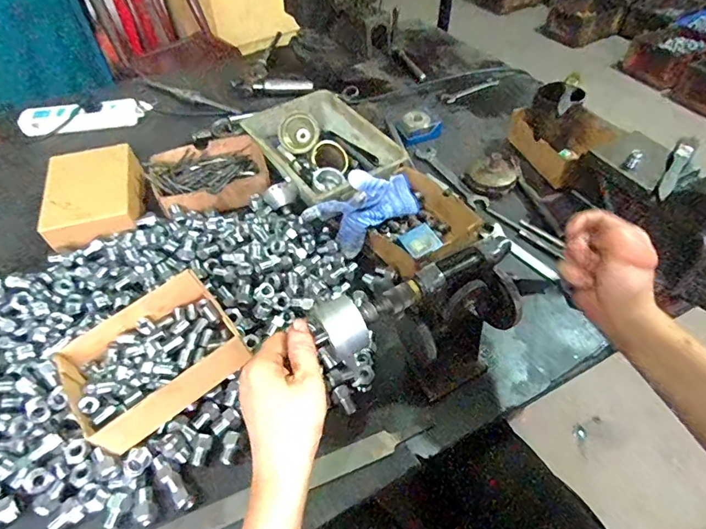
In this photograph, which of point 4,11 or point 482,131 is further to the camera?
point 4,11

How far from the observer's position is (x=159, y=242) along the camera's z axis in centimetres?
59.8

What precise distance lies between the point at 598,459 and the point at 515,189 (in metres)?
0.746

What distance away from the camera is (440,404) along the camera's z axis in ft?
1.633

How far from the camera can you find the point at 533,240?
645 mm

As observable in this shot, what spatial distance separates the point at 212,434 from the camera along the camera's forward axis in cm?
44.4

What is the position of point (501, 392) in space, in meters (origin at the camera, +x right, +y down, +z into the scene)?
(0.170, 0.146, 0.503)

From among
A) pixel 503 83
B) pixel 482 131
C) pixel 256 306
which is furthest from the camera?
pixel 503 83

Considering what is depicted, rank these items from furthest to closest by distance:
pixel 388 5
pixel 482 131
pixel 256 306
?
pixel 388 5 > pixel 482 131 > pixel 256 306

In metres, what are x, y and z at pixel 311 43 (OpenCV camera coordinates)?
(-0.096, -0.515, 1.025)

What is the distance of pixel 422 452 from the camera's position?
0.455m

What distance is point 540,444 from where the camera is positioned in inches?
42.81

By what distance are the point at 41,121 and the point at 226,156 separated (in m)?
0.392

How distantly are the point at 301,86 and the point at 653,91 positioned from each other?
86.63 inches

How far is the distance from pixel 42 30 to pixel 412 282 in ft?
6.418

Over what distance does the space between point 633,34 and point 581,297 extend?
2.425 metres

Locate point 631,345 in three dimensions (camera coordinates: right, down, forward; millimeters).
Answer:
(246, 72, 390)

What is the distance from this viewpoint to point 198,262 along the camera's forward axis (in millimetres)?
581

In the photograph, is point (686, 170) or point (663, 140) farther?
point (663, 140)

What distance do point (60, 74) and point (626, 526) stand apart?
2.338 meters

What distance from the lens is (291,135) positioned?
774 millimetres

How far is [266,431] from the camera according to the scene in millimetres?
303

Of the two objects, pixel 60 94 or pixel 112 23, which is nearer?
pixel 112 23
